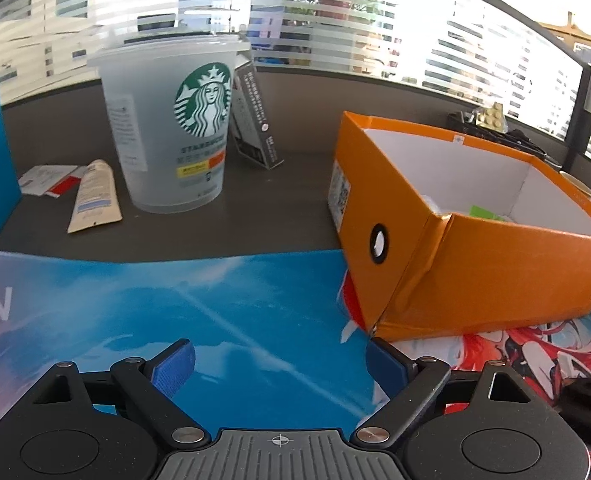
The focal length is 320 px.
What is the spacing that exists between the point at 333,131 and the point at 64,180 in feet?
1.341

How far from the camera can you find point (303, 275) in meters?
0.252

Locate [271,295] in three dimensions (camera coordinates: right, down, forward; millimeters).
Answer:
(-17, 41, 231)

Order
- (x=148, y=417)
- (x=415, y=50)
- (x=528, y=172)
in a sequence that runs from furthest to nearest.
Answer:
(x=415, y=50) > (x=528, y=172) > (x=148, y=417)

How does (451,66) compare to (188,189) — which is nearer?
(188,189)

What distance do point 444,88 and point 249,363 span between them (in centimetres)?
50.9

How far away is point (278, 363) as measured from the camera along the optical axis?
0.185 m

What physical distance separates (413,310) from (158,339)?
16.5cm

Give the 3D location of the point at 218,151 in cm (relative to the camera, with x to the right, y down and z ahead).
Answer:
(-7.8, -9.2, 30.9)

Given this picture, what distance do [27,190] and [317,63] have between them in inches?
18.41

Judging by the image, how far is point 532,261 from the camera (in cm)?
16.6

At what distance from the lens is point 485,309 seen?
7.40 inches

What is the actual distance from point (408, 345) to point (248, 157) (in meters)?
0.333

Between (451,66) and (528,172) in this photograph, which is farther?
(451,66)

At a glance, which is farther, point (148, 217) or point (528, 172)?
point (528, 172)

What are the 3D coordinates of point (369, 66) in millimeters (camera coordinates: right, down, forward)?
(113, -265, 418)

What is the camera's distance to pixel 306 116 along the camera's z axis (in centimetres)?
44.8

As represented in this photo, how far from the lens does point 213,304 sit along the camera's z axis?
21.8 cm

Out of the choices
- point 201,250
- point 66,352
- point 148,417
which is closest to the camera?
point 148,417

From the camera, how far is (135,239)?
27.0 centimetres

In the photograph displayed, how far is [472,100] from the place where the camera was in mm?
458

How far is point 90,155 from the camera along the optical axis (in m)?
0.421

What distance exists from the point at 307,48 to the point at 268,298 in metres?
0.363
